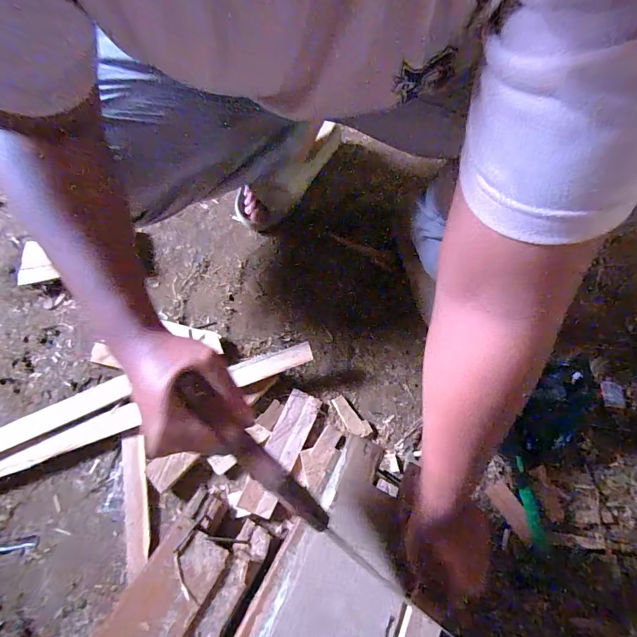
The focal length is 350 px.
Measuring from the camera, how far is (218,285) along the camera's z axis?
2.247ft

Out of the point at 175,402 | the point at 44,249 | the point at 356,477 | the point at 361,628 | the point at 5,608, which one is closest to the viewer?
the point at 175,402

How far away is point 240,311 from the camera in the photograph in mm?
665

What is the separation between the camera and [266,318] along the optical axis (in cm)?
65.6

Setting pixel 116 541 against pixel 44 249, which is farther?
pixel 44 249

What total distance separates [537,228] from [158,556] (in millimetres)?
580

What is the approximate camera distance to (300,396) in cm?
59.6

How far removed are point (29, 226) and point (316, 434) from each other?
68.1 centimetres

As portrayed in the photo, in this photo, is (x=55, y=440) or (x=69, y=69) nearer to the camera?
(x=69, y=69)

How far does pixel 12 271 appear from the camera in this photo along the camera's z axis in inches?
26.41

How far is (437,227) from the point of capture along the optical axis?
0.52 metres

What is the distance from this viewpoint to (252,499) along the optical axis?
527mm

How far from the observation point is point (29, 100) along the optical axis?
285 mm

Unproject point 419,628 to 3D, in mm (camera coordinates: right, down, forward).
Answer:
(103, 315, 357)

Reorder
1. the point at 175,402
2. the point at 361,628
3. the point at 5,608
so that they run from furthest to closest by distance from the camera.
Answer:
1. the point at 5,608
2. the point at 361,628
3. the point at 175,402

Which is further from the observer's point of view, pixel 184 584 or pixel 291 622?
pixel 184 584

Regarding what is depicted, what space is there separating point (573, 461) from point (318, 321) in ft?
1.58

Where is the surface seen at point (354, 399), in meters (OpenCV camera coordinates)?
(0.062, 0.140, 0.603)

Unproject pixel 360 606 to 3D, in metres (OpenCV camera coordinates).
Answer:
(0.045, 0.305, 0.373)

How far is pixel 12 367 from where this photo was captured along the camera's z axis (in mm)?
617

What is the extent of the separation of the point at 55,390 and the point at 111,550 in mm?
277

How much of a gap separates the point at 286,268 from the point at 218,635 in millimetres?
555

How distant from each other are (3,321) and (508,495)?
91.8cm
